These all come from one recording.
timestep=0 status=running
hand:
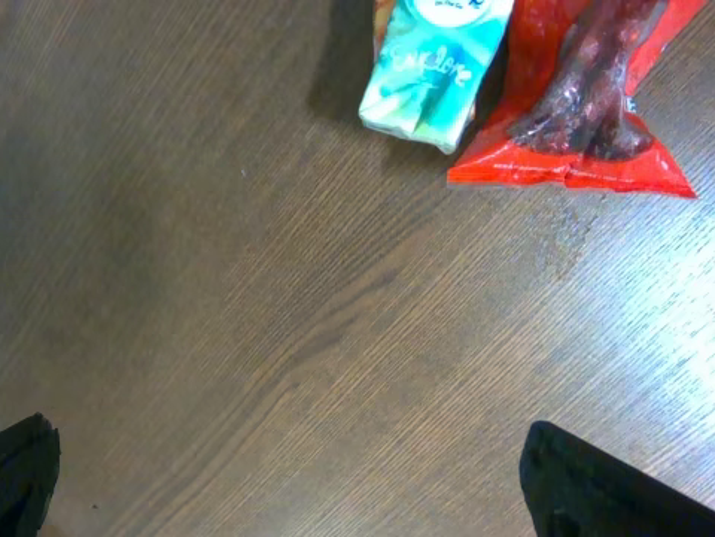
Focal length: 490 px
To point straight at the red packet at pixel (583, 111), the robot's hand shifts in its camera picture up.
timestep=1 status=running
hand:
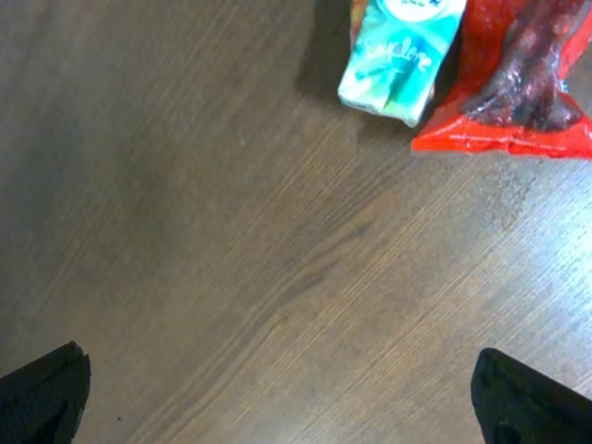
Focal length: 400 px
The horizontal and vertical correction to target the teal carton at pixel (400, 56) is seventy millimetres to the right and sixty-two millimetres up.
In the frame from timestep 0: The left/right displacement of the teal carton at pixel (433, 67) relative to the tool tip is sixty-nine millimetres to the right.
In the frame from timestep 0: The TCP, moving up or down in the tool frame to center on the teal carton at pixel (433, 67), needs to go sixty-two millimetres up.
